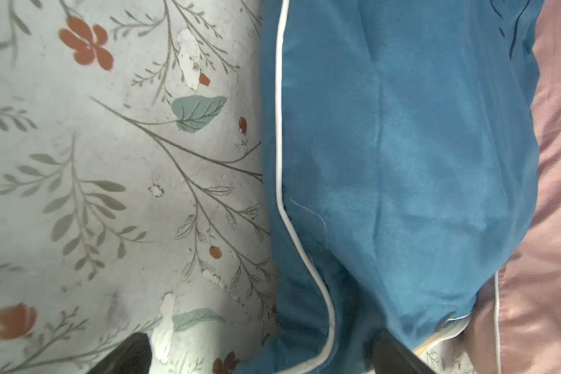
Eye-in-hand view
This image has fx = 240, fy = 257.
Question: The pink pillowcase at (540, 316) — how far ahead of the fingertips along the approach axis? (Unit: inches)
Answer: 5.3 inches.

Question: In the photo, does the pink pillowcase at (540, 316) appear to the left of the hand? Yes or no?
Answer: No.

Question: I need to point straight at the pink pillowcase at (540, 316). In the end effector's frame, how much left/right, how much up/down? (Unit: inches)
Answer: Right by 12.6 inches, then down by 5.7 inches.

